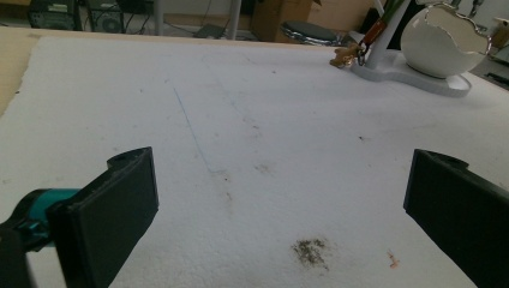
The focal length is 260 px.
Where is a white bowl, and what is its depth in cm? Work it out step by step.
Position in the image: (444, 45)
Endpoints: (413, 17), (469, 70)
Apparent size = √((469 − 413)² + (70 − 17)²) = 77 px
Real size ≈ 12.7 cm
Depth = focal length × real size / apparent size = 260 × 12.7 / 77 = 42.9 cm
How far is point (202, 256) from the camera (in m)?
0.143
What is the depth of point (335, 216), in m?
0.184
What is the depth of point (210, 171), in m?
0.194
